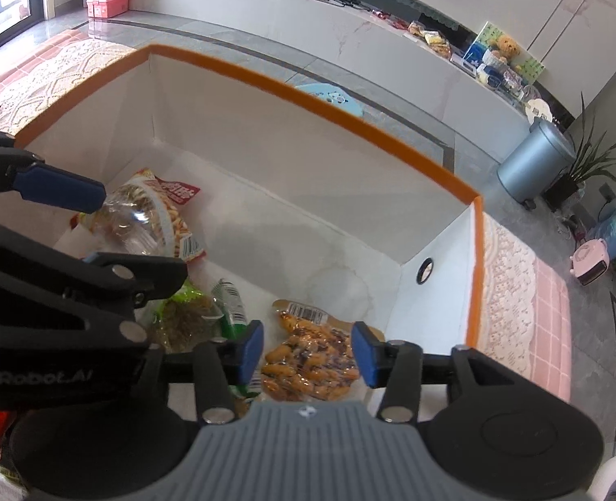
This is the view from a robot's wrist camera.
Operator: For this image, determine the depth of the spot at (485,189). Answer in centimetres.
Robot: about 116.2 cm
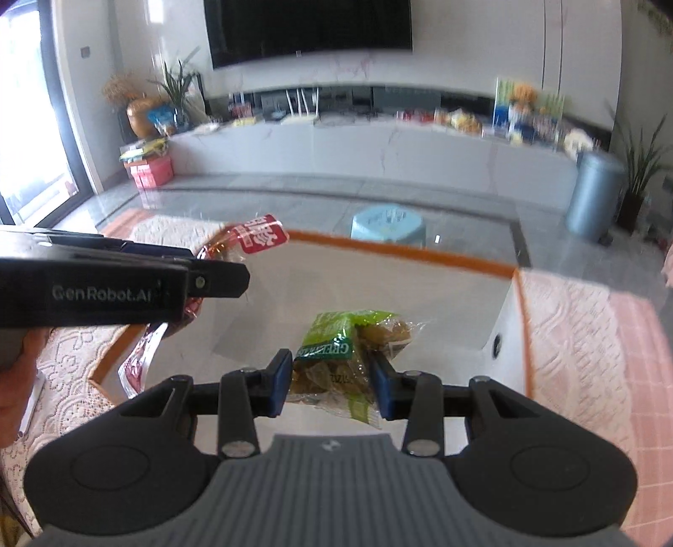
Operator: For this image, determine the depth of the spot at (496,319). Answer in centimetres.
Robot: about 26.9 cm
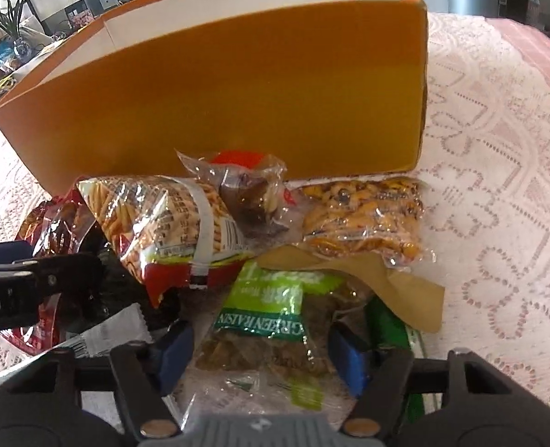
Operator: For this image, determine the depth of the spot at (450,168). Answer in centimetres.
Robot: about 21.5 cm
